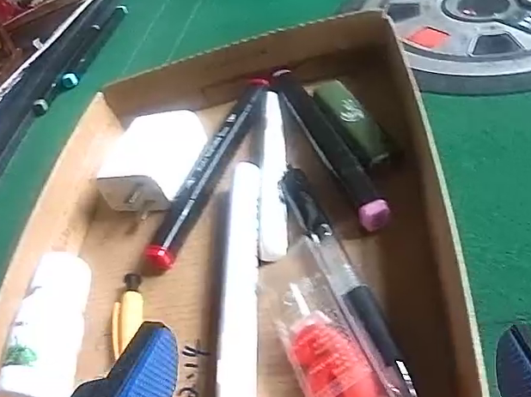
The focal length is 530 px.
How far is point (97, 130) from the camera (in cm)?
32.5
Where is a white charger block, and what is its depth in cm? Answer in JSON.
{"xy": [152, 159], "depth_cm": 27.2}
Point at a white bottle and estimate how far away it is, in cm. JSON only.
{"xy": [45, 335], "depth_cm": 20.1}
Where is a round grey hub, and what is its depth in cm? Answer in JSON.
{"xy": [496, 18], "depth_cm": 35.2}
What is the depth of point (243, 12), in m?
0.459
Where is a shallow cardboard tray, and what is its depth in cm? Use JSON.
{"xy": [453, 249], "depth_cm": 18.1}
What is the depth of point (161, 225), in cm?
25.1
